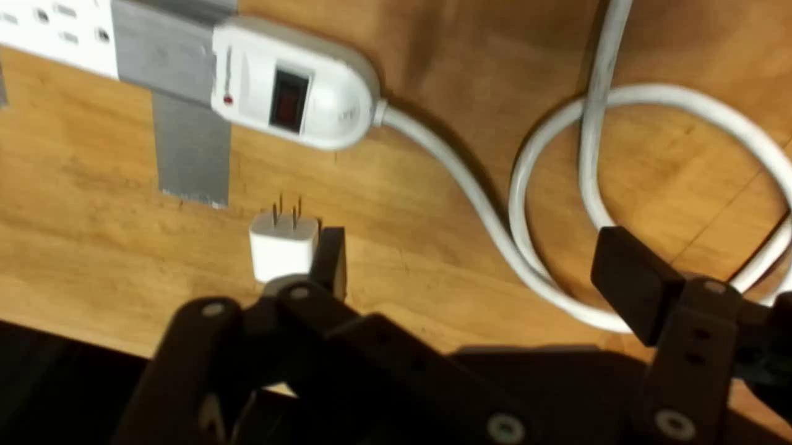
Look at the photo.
(1) is the rocker switch @ column 289, row 102 thinner than 0.04 metres across
Solution: yes
(2) Distance, the sockets @ column 68, row 38 to the rocker switch @ column 289, row 102? Measure in meters.
Solution: approximately 0.112 metres
(3) Find the distance between the sockets @ column 68, row 38 and the camera. Measure in meters.
Solution: approximately 0.224 metres
